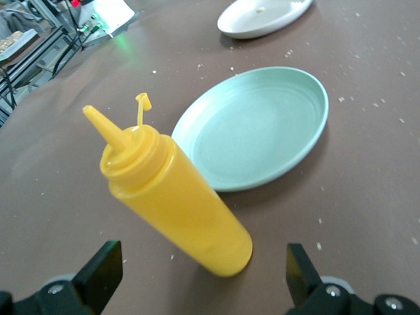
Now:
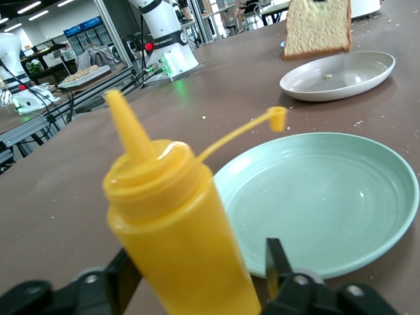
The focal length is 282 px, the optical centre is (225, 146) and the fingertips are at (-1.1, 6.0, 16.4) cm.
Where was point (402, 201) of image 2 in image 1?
[318, 114]
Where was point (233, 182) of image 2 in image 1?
[193, 127]
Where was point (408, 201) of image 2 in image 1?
[321, 113]
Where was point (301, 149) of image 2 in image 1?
[243, 87]
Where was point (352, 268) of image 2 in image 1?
[285, 169]
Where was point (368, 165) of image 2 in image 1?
[296, 90]
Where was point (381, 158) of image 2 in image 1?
[304, 82]
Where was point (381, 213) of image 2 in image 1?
[305, 126]
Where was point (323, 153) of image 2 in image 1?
[262, 86]
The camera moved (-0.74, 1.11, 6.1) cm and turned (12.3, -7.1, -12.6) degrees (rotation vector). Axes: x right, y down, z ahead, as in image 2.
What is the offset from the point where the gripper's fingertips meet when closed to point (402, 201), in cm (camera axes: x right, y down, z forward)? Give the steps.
Same point in image 1: (318, 114)
Lens distortion: small
Corrected for the turn = (318, 114) rotated by (-12.3, 7.1, 12.6) degrees = (358, 201)
Disparity in x = 358 − 402 = -44 px
Pixels from centre = 358 − 225 = 133 px
Depth = (focal length × move right − pixels from centre × move ahead) / disparity = (282 × (-0.74) − 133 × 6.1) / (-44) = (-208.68 − 811.3) / (-44) = -1019.98 / (-44) = 23.2 cm
Right of the camera ≈ 14.7 cm
Down from the camera ≈ 4.6 cm
Offset = (right, down, depth) − fingertips = (14.7, 4.6, 23.2) − (-1.1, 6.0, 16.4) = (15.8, -1.4, 6.8) cm
If I closed now, would that point be between the fingertips? no
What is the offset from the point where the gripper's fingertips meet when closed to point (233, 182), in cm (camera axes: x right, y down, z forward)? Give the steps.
Same point in image 1: (193, 127)
Lens distortion: small
Corrected for the turn = (193, 127) rotated by (-12.3, 7.1, 12.6) degrees = (226, 185)
Disparity in x = 226 − 233 = -7 px, too small to triangulate
Depth by eye ≈ 32.8 cm
Right of the camera = (x − centre x) × depth / focal length = (233 − 225) × 32.8 / 282 = 0.9 cm
Down from the camera = (y − centre y) × depth / focal length = (182 − 146) × 32.8 / 282 = 4.2 cm
Offset = (right, down, depth) − fingertips = (0.9, 4.2, 32.8) − (-1.1, 6.0, 16.4) = (2.0, -1.8, 16.4) cm
If I closed now, would that point be between the fingertips? no
